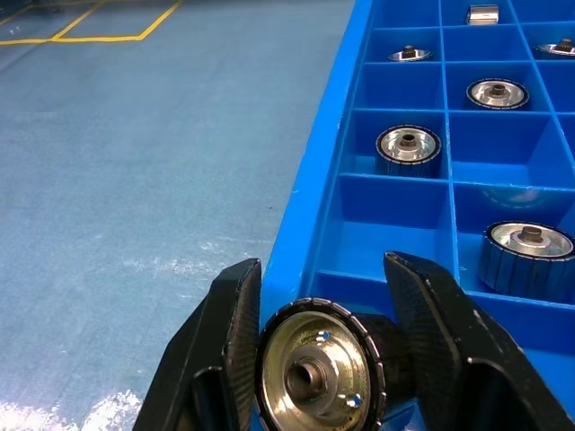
The picture puts the roller located at (322, 375) at a depth of 0.082 m.
The spot at pixel (450, 303) sits 0.072 m from the camera.
The distance from the camera to the spot at pixel (386, 131) is 0.203 m.
The roller located at (322, 375) and the spot at pixel (322, 401) are 0.006 m apart.
